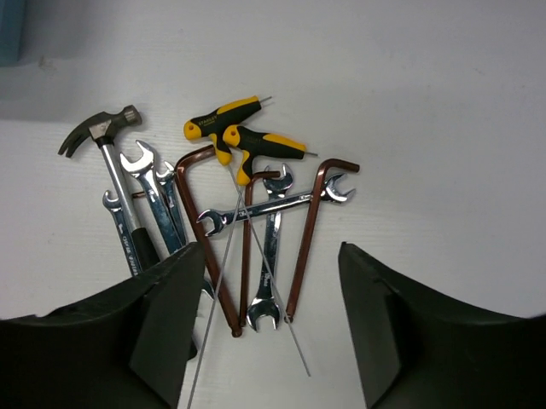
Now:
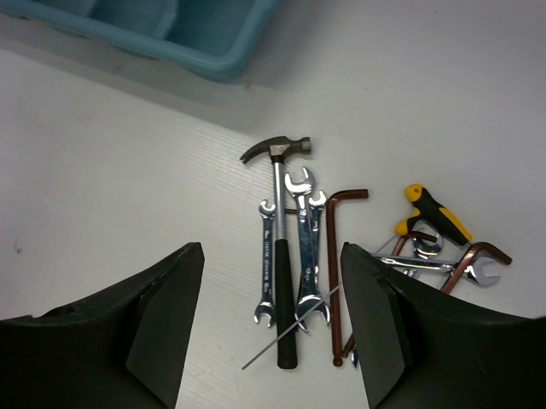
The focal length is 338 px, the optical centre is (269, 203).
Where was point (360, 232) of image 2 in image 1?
[219, 193]
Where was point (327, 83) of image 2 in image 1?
[136, 36]
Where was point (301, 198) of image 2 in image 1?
[147, 175]
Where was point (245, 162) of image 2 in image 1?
[69, 155]
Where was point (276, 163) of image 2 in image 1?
[104, 145]
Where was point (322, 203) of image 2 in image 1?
[171, 174]
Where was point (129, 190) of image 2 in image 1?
out of view
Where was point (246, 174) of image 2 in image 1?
[76, 168]
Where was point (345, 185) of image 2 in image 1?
[190, 146]
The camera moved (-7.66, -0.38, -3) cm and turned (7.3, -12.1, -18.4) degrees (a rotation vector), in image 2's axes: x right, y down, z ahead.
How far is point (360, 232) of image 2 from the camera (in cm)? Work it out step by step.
Same point in image 1: (219, 193)
Lens distortion: small
With the camera's turn undone = (219, 193) rotated by (-7.3, 12.1, 18.4) degrees = (288, 232)
Disparity in x = 288 - 360 = -72 px
Pixels from centre = 288 - 269 = 19 px
Depth = (focal length * move right - pixels from centre * move ahead) / disparity = (338 * (-7.66) - 19 * (-3)) / (-72) = (-2589.08 - (-57)) / (-72) = -2532.08 / (-72) = 35.2 cm
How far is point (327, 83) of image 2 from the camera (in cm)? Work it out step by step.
Same point in image 1: (136, 36)
Lens distortion: small
With the camera's turn undone = (136, 36) rotated by (-7.3, 12.1, 18.4) degrees = (263, 73)
Disparity in x = 263 - 327 = -64 px
Pixels from centre = 263 - 269 = -6 px
Depth = (focal length * move right - pixels from centre * move ahead) / disparity = (338 * (-7.66) - (-6) * (-3)) / (-64) = (-2589.08 - 18) / (-64) = -2607.08 / (-64) = 40.7 cm
